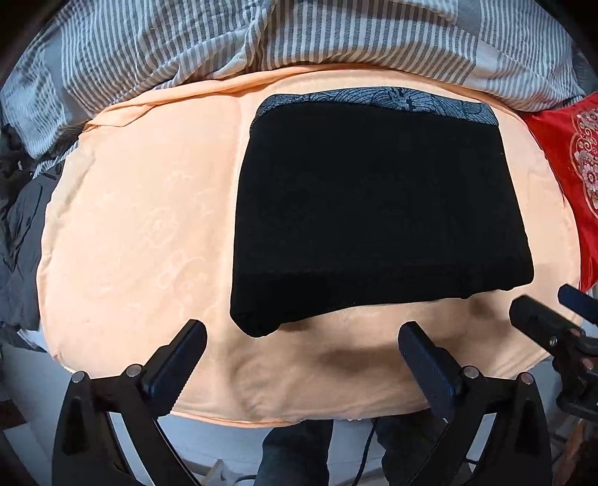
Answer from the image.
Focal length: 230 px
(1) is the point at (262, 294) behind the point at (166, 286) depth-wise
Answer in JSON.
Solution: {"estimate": false}
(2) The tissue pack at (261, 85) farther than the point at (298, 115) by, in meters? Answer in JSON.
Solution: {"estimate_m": null}
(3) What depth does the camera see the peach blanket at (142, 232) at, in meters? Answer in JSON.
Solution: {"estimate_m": 0.224}
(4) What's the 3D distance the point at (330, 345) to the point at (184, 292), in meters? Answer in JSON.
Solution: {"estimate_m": 0.153}
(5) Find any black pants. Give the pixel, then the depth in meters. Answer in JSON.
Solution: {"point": [373, 209], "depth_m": 0.148}
